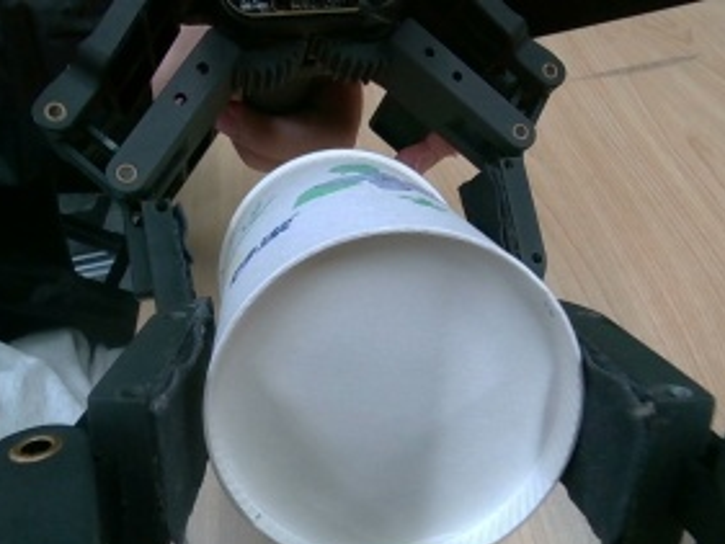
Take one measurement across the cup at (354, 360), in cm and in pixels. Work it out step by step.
Actual size ≈ 5.0 cm
Endpoints: (216, 345), (582, 387)
Size in the image = √((582 − 216)² + (387 − 345)²) = 368 px
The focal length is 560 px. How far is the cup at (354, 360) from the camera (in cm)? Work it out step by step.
Depth = focal length × actual size ÷ size in the image = 560 × 5.0 ÷ 368 = 7.6 cm
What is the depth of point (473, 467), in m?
0.080
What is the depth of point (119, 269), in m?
0.359
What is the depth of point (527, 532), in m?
0.216
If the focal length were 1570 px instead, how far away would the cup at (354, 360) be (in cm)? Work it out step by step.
Depth = focal length × actual size ÷ size in the image = 1570 × 5.0 ÷ 368 = 21.3 cm
